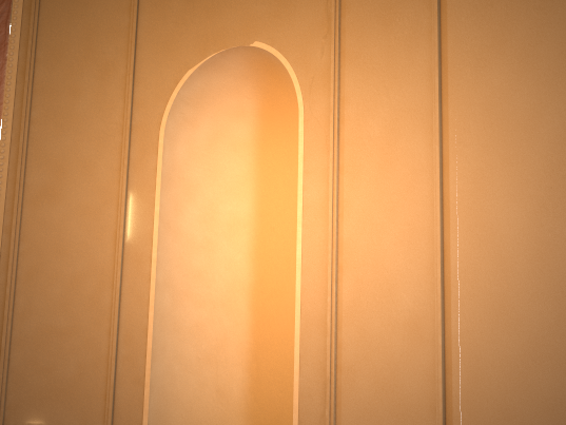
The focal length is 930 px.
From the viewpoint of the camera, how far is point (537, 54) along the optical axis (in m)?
3.80

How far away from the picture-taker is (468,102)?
163 inches

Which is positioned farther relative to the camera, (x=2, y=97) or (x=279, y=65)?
(x=2, y=97)

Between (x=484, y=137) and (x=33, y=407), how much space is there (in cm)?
295

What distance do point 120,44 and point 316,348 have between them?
228 centimetres

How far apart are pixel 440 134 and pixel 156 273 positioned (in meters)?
1.87

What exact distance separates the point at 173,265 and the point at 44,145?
109 cm

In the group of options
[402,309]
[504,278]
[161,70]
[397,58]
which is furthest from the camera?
[161,70]

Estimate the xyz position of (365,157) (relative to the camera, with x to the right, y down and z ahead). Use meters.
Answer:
(0.41, -0.27, 4.62)

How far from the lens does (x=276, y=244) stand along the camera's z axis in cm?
544

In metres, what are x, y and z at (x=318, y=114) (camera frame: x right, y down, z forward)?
(0.19, -0.51, 4.88)

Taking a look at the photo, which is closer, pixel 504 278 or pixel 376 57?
pixel 504 278

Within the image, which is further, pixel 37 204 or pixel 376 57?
pixel 37 204

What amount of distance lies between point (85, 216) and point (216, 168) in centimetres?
82

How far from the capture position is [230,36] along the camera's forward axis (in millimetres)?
5347

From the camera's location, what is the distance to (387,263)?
173 inches

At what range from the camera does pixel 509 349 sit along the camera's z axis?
373cm

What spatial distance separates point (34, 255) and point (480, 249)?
2743 millimetres

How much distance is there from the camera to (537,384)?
3575 millimetres

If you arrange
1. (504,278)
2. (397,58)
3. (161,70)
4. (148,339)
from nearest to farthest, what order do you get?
1. (504,278)
2. (397,58)
3. (148,339)
4. (161,70)

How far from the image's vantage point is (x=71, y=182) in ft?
18.1

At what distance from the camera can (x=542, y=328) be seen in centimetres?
358

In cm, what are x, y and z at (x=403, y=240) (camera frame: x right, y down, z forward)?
(56, 13, 435)
